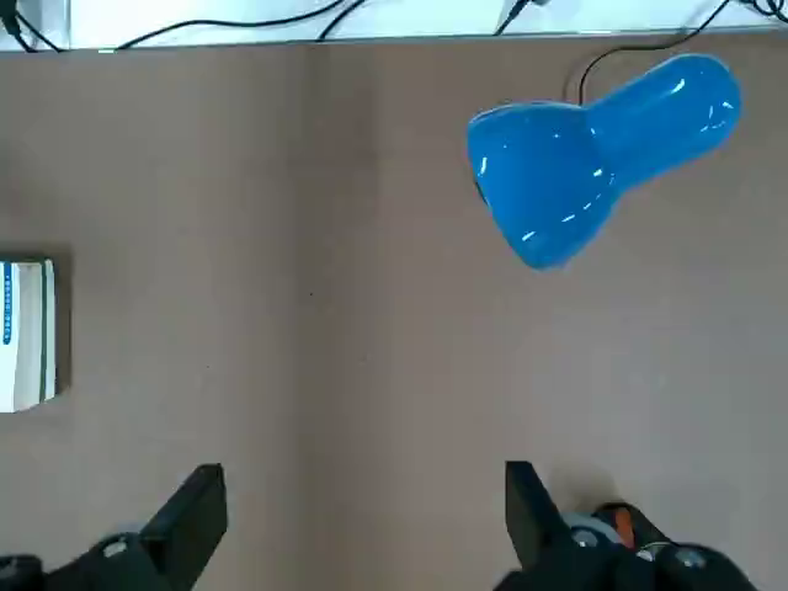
how much to move the arm left or right and up or down so it lines up with the blue lamp located at [554, 163]

That's 0.094 metres to the right and 0.115 metres up.

Still short of the blue lamp located at [554, 163] after the jaws advance 0.2 metres straight ahead?

no

